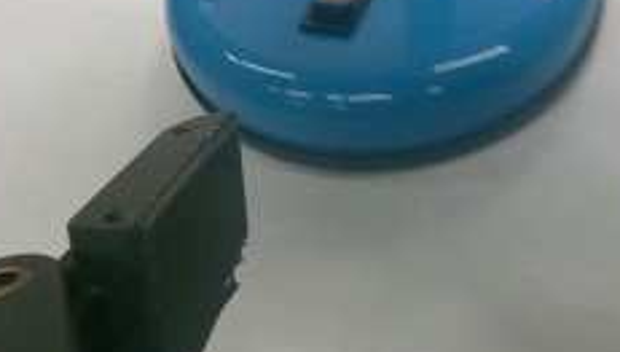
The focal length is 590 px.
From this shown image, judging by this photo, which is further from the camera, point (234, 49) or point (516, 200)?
point (234, 49)

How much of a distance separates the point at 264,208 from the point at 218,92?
1.40 inches

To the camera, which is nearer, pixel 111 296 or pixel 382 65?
pixel 111 296

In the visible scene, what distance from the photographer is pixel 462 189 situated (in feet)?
0.496

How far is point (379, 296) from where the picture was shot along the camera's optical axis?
0.141 metres

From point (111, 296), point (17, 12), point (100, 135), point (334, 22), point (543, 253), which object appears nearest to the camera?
point (111, 296)

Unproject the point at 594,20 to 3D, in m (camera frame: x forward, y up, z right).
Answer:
(0.174, 0.050, 0.091)

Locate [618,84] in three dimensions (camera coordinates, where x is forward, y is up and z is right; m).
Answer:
(0.158, 0.027, 0.090)

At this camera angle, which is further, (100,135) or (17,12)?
(17,12)

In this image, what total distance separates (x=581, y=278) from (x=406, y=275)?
0.136 ft

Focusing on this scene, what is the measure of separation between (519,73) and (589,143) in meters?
0.028

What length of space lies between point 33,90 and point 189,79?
2.20 inches

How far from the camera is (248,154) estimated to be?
0.573 feet

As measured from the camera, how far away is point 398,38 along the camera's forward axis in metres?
0.155

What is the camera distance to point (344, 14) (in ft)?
0.527

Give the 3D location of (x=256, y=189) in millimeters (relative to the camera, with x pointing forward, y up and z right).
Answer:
(166, -4, -14)

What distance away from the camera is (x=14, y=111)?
0.205m

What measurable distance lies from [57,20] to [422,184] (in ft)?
0.509

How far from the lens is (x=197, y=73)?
17.5 centimetres

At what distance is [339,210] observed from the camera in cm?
15.6

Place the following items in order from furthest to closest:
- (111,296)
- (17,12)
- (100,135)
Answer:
(17,12) > (100,135) > (111,296)

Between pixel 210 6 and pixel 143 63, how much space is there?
40 mm

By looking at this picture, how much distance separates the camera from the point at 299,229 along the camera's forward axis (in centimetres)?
15.6
